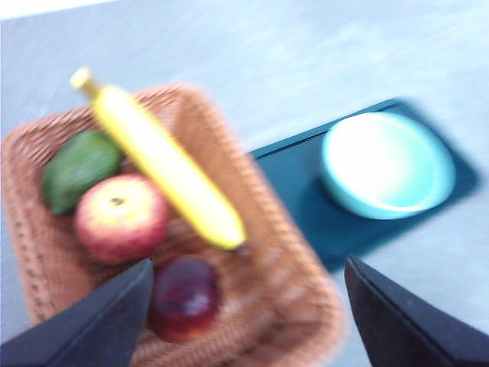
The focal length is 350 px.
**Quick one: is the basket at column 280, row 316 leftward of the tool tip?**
No.

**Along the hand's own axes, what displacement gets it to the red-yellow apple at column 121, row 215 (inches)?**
Left 3.9 inches, then down 1.7 inches, then forward 5.2 inches.

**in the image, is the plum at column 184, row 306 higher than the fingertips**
No.

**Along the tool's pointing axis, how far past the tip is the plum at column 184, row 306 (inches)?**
3.7 inches.

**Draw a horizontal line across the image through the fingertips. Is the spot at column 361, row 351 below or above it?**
Below.

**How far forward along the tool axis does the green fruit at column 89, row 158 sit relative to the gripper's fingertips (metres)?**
0.188 metres.

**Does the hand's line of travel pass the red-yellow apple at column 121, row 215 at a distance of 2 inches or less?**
No.

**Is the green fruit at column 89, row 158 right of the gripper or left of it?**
Left.

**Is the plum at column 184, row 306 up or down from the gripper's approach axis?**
Down.

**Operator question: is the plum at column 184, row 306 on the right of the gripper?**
No.

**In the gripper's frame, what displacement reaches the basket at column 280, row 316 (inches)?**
Right 1.0 inches, then down 5.5 inches, then forward 5.2 inches.

